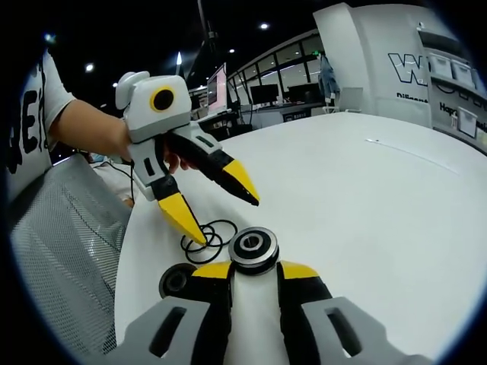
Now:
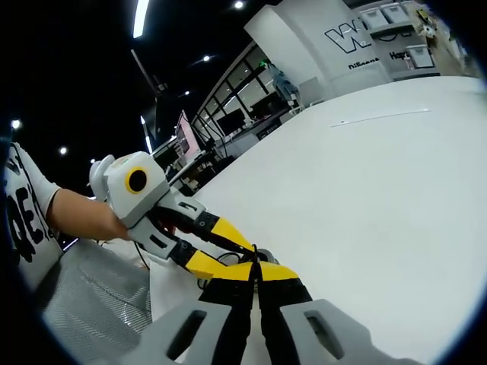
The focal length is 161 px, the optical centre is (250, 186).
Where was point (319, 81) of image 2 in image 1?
[363, 93]
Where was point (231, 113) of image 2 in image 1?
[267, 86]
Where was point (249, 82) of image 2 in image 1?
[295, 64]
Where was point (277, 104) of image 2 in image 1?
[314, 95]
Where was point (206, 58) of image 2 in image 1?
[264, 26]
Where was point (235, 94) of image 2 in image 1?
[277, 70]
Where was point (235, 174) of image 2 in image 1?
[252, 142]
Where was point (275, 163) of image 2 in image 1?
[297, 147]
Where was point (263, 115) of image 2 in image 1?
[297, 100]
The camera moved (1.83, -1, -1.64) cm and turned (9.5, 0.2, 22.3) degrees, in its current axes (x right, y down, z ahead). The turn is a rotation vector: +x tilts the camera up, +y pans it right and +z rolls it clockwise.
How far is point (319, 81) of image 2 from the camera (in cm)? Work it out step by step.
In image 1: (363, 93)
Lens distortion: too large to triangulate
Depth ~ 168.7 cm
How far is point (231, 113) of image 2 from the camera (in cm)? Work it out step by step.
In image 1: (267, 86)
Lens distortion: too large to triangulate
Depth ~ 243.2 cm
